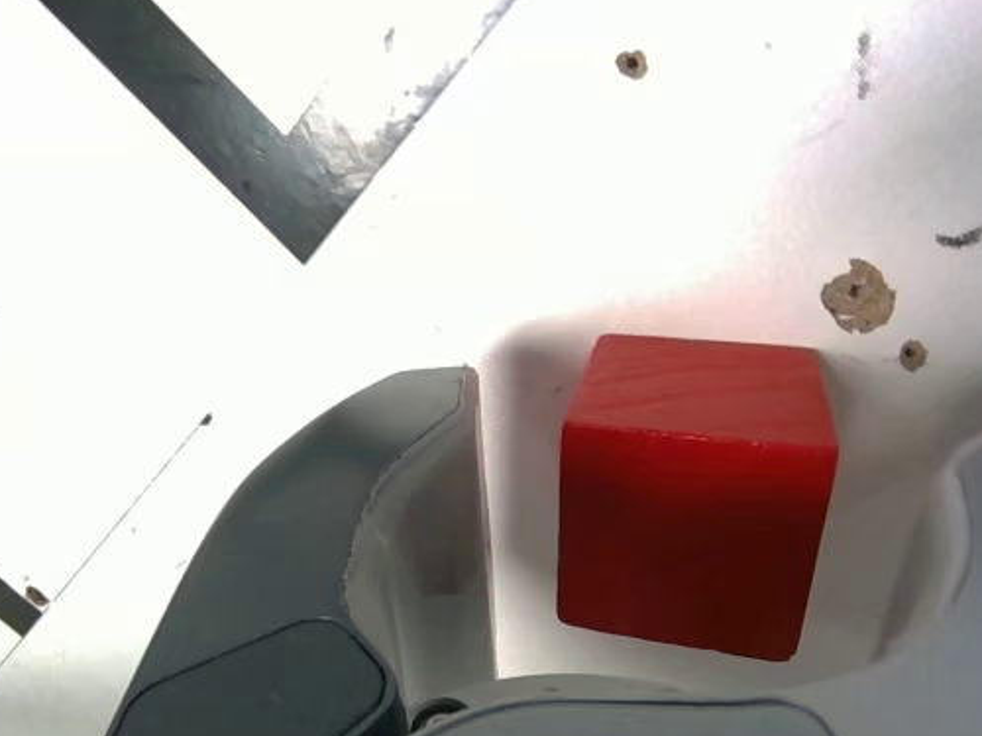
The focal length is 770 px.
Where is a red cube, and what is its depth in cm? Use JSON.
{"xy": [696, 493], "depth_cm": 11.5}
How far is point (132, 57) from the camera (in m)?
0.153
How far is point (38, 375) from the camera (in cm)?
20.3
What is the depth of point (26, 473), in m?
0.223
